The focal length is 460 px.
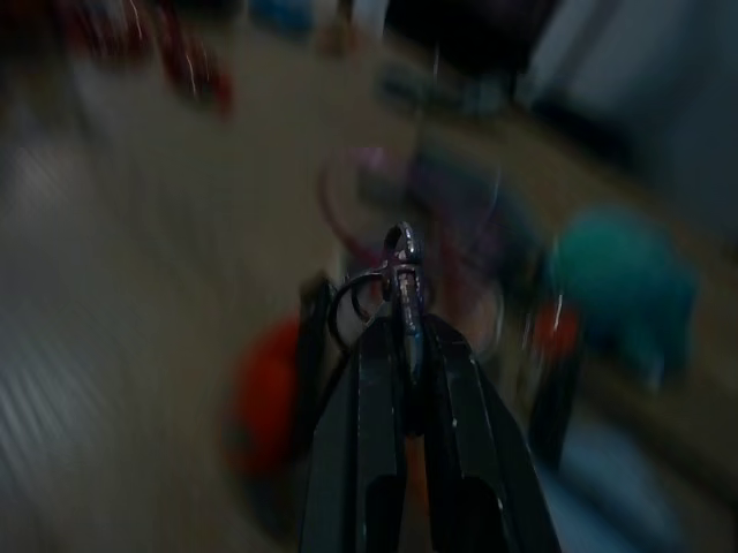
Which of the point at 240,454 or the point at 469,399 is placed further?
the point at 240,454

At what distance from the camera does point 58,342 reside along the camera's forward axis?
0.158 meters

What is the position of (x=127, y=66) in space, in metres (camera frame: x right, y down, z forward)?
(-0.169, -0.147, 0.306)

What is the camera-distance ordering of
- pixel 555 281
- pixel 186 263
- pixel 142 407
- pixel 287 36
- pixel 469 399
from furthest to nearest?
pixel 287 36 > pixel 555 281 > pixel 186 263 > pixel 142 407 > pixel 469 399

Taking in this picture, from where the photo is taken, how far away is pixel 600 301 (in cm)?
25.4

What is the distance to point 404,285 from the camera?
0.364ft

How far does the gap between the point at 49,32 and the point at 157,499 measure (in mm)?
325

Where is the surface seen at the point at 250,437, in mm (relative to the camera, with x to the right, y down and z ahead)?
(-42, 53, 155)

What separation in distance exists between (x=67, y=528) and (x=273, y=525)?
5.6cm

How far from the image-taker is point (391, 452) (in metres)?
0.070

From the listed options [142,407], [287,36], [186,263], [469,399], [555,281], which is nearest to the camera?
[469,399]

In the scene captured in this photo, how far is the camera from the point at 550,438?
19.5cm

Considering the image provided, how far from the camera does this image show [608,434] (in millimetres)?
211

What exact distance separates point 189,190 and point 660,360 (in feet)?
0.898

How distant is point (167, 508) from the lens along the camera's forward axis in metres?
0.134

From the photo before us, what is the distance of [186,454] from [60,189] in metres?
0.144

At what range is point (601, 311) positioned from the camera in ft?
0.834

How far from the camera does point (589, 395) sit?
0.743 ft

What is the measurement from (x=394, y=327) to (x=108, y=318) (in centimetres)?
12.9

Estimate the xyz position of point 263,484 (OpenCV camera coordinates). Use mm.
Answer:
(-36, 66, 149)

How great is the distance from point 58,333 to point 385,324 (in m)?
0.130

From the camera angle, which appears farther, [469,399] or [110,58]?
[110,58]

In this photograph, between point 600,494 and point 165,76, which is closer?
point 600,494
